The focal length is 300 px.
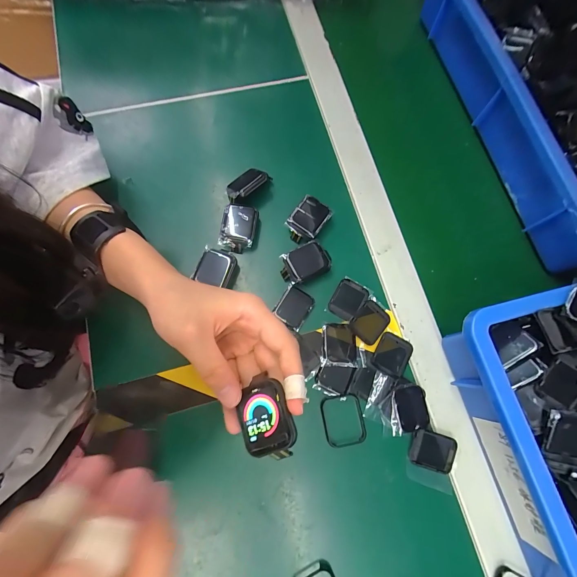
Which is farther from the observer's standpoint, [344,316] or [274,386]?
[344,316]

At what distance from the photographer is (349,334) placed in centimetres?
29.9

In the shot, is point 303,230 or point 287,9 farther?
point 287,9

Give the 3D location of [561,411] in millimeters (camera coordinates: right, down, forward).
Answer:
(205, 92, 224)

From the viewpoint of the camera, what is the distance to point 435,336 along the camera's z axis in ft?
0.997

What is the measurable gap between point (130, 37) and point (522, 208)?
582 mm

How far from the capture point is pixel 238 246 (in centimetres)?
30.8

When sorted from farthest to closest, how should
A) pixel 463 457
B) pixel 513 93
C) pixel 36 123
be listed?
1. pixel 513 93
2. pixel 463 457
3. pixel 36 123

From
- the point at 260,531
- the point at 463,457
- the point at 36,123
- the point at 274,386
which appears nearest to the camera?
the point at 274,386

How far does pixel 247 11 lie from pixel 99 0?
20.3cm

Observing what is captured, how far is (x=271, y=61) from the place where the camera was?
42.6 centimetres

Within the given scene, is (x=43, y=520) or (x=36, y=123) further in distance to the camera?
(x=36, y=123)

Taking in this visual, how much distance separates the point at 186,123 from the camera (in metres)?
0.515

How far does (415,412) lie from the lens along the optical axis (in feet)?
0.914

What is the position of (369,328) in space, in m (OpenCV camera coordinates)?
(0.082, 0.040, 0.300)

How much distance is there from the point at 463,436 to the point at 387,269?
175mm

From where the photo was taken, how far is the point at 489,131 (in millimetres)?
351

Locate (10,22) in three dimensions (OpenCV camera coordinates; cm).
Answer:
(-50.1, -47.9, 53.8)

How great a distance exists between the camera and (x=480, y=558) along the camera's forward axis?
0.839 feet

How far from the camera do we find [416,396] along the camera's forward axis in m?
0.281

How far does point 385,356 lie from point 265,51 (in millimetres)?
445

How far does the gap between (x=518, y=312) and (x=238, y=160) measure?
0.453 metres

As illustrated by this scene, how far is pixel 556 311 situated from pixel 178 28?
1.894 ft
